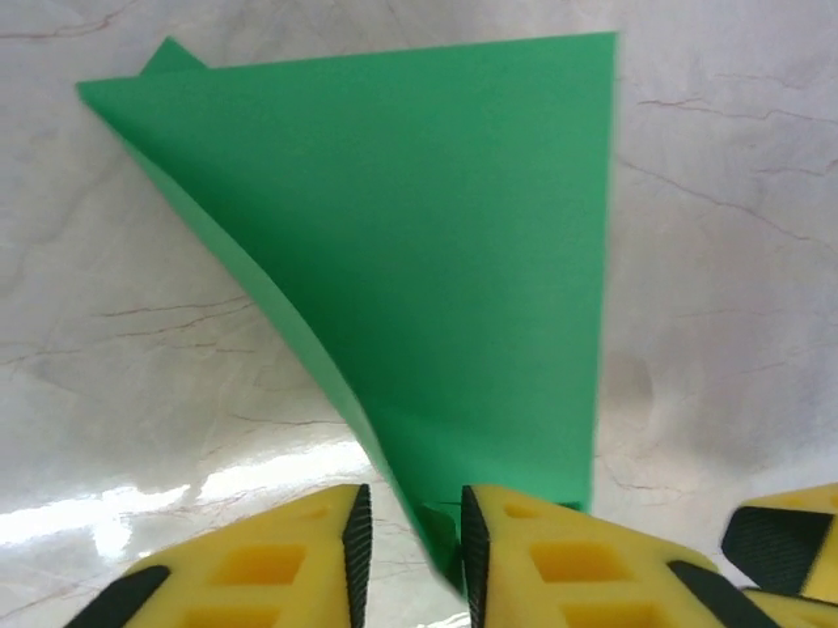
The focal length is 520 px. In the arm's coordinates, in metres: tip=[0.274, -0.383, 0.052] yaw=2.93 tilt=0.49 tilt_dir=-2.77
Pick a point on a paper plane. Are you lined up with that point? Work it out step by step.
Paper plane: at (445, 236)
Spot straight below the gripper: (359, 442)
Gap right in the image ~ 0.021 m
Gap up in the image ~ 0.047 m
Image right, in the arm's axes = (cos(yaw), sin(yaw)) = (cos(2.93), sin(2.93)) = (-0.978, 0.210)
Image up, in the arm's axes = (-sin(yaw), cos(yaw)) = (-0.210, -0.978)
Move = gap right * image right + gap up * image up = 0.021 * (-0.978, 0.210) + 0.047 * (-0.210, -0.978) = (-0.030, -0.042) m
Goal = tip + move = (0.274, -0.383) + (-0.030, -0.042) = (0.244, -0.425) m
Length of the move = sqrt((-0.030)**2 + (-0.042)**2) = 0.052 m
Lined up (within 0.02 m)? 0.052 >= 0.02, so no
